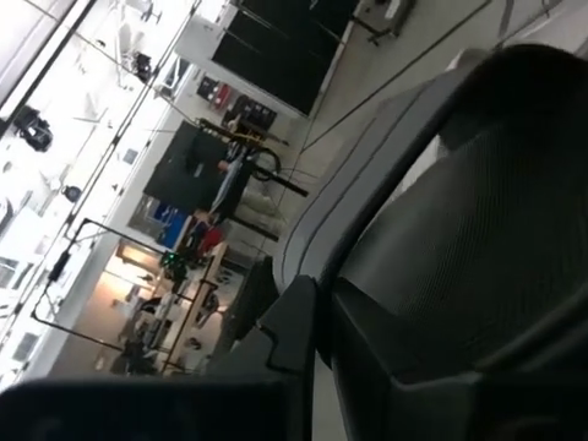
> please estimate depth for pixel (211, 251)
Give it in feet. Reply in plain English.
Depth: 10.0 ft.
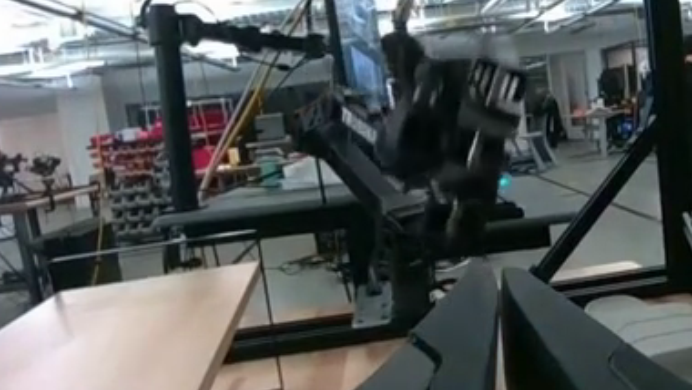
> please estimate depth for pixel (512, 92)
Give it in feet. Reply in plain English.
Depth: 1.6 ft.
